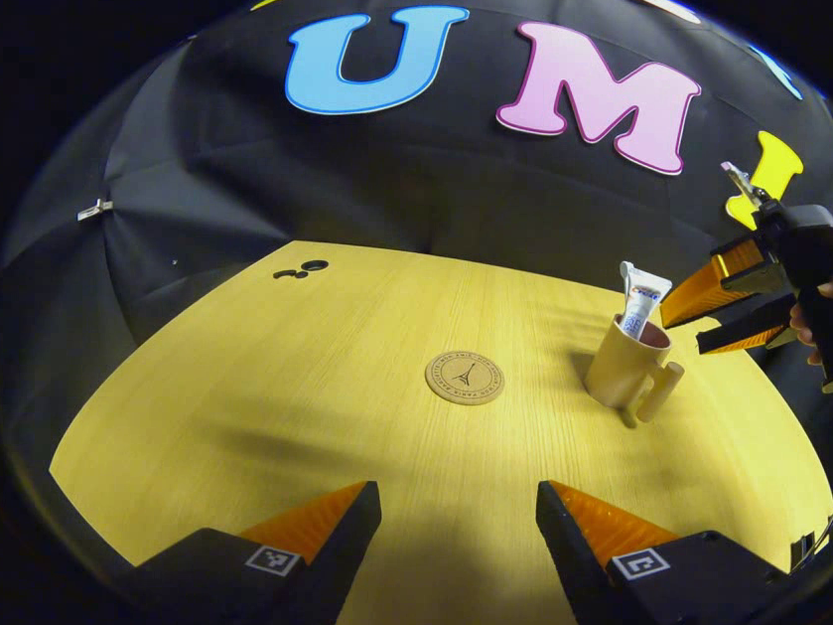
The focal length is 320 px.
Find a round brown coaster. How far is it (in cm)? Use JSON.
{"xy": [466, 377], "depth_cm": 36.2}
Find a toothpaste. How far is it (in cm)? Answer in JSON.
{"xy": [646, 287], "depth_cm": 29.5}
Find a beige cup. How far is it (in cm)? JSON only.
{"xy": [628, 359], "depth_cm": 31.6}
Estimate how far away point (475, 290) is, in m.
0.552
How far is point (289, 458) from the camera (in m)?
0.234
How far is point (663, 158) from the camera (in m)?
0.393
